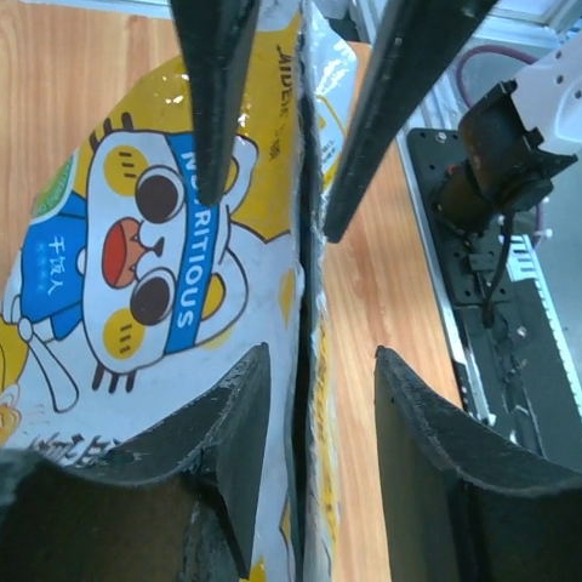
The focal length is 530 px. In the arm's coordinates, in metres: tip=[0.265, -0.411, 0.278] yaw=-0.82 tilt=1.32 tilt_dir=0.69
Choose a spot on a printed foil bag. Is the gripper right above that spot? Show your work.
Printed foil bag: at (155, 284)
Spot straight below the gripper: (306, 376)
Gap right in the picture ≈ -0.055 m
Gap up in the picture ≈ 0.051 m
Picture right, in the arm's axes = (cos(yaw), sin(yaw)) = (cos(-0.82), sin(-0.82)) = (0.682, -0.731)
Picture up, in the arm's axes = (-sin(yaw), cos(yaw)) = (0.731, 0.682)
Move = gap right × picture right + gap up × picture up = -0.055 × (0.682, -0.731) + 0.051 × (0.731, 0.682) = (0.000, 0.075) m
New position = tip + move = (0.265, -0.411) + (0.000, 0.075) = (0.265, -0.336) m
Length of the move = √(0.000² + 0.075²) = 0.075 m
Lined up (within 0.02 m)? 0.075 ≥ 0.02, so no
